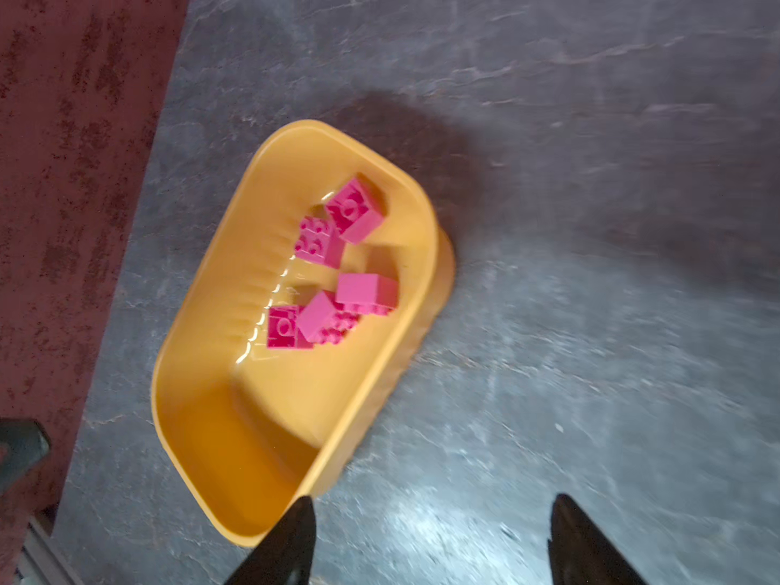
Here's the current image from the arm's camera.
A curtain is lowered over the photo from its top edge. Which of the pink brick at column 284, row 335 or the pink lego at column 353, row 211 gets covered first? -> the pink lego
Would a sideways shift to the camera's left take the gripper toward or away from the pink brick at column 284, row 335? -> toward
